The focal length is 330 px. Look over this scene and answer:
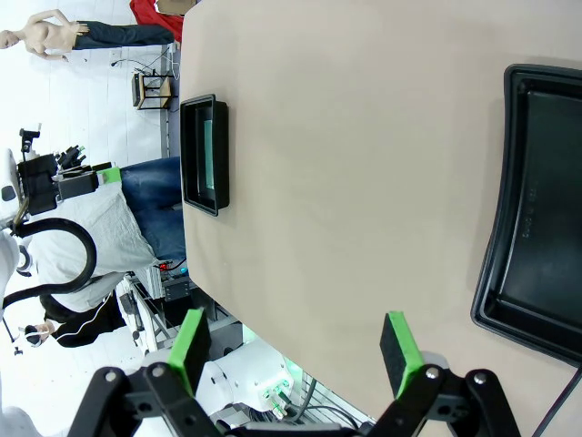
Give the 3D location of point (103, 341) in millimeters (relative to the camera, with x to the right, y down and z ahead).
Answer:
(-1973, 1209, 2864)

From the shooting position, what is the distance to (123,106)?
2.714 m

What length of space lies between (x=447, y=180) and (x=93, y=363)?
3.706 metres

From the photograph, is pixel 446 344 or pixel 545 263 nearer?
pixel 545 263

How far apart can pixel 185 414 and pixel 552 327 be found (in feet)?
0.825

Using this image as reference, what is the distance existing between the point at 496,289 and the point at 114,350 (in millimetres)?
3658

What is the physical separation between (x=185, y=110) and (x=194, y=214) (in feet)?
0.688

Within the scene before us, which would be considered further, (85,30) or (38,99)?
(38,99)

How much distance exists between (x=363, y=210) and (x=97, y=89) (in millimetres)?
3170

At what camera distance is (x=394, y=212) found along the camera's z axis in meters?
0.294

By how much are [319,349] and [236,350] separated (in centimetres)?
39.2

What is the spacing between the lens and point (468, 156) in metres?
0.229

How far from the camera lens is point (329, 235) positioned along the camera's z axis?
0.364 metres

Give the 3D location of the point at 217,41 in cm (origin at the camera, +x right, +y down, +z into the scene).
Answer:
(-12.3, -31.0, 47.4)

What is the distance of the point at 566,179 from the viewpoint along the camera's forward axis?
0.168 m

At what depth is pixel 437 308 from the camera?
0.272 m

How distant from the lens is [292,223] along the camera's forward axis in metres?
0.410

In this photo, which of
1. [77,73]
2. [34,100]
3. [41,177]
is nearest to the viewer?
[41,177]

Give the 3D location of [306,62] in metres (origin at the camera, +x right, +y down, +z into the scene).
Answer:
(0.018, -0.188, 0.340)

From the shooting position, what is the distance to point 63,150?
2.411 m

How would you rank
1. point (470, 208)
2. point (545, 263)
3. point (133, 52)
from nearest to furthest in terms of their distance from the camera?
point (545, 263)
point (470, 208)
point (133, 52)

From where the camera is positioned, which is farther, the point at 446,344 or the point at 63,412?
the point at 63,412

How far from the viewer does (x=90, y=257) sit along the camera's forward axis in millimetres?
533
